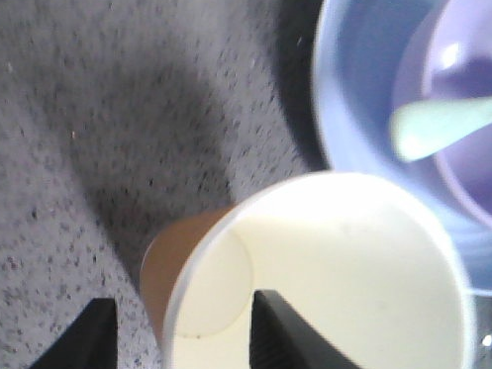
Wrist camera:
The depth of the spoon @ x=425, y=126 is 185 mm.
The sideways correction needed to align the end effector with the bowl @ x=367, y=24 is 93 mm to the right.
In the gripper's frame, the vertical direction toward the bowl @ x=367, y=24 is up.
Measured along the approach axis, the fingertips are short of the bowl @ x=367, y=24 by 155 mm.
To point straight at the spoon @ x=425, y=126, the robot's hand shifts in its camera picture up.
